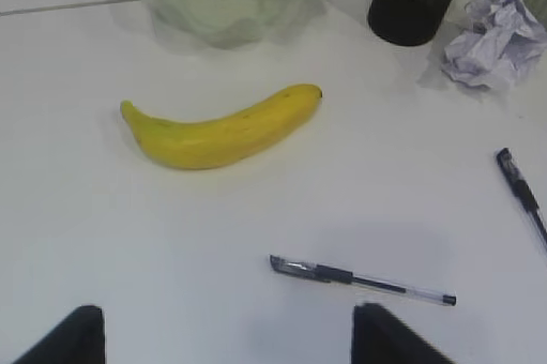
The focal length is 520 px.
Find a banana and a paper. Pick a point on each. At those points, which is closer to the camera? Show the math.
Banana: at (219, 142), depth ~ 45.7 cm
Paper: at (495, 55), depth ~ 50.6 cm
Comparison: 45.7 < 50.6
Closer to the camera: banana
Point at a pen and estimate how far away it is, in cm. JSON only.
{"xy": [519, 185], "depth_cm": 48.1}
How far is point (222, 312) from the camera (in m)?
0.41
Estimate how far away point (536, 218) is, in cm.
46.8
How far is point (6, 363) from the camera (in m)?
0.39
